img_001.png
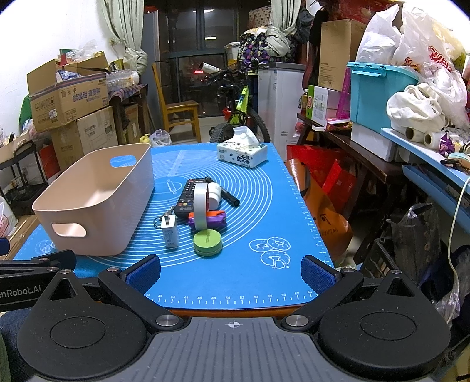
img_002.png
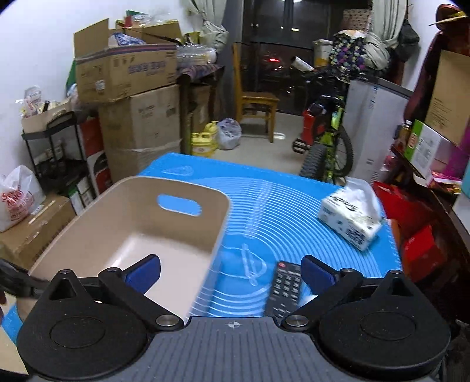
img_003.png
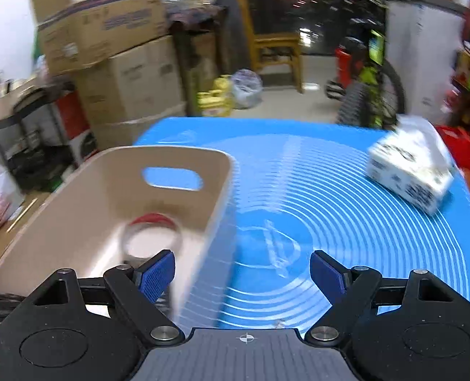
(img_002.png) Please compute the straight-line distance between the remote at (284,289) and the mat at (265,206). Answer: The segment joining the remote at (284,289) and the mat at (265,206) has a length of 226 millimetres.
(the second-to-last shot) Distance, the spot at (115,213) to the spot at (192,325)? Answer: The distance from the spot at (115,213) to the spot at (192,325) is 336 millimetres.
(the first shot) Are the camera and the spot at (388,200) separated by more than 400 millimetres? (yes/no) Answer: yes
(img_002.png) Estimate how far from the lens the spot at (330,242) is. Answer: From the lens, the spot at (330,242) is about 406 millimetres away.
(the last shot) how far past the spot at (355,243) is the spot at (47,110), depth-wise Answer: With the spot at (355,243) set to zero depth, the spot at (47,110) sits at 558 millimetres.
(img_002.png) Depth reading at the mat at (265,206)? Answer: The mat at (265,206) sits 492 millimetres from the camera.
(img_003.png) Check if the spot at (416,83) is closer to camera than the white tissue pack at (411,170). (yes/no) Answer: no
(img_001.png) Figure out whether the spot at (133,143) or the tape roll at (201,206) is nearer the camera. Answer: When the tape roll at (201,206) and the spot at (133,143) are compared by distance to the camera, the closer is the tape roll at (201,206).
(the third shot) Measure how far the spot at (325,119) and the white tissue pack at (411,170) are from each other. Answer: The 3D distance between the spot at (325,119) and the white tissue pack at (411,170) comes to 1315 millimetres.
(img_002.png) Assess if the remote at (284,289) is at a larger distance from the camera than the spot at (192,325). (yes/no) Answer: yes
